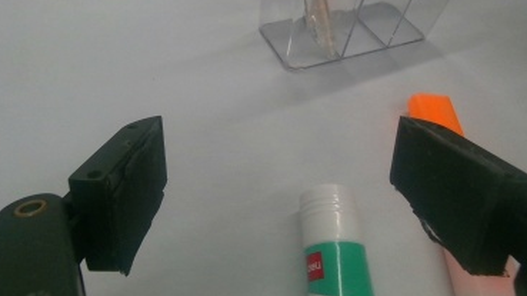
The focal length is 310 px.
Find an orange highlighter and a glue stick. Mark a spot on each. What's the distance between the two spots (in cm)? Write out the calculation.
Orange highlighter: pixel (430, 106), depth: about 18.3 cm
Glue stick: pixel (332, 240), depth: about 12.5 cm
Offset in the image plane: about 9.5 cm
Depth offset = 18.3 - 12.5 = 5.8 cm
Straight-line distance = sqrt(offset in the image plane^2 + depth offset^2) = sqrt(9.5^2 + 5.8^2) = 11.1 cm
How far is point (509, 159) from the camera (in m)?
0.181
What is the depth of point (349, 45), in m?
0.219
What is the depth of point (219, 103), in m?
0.201
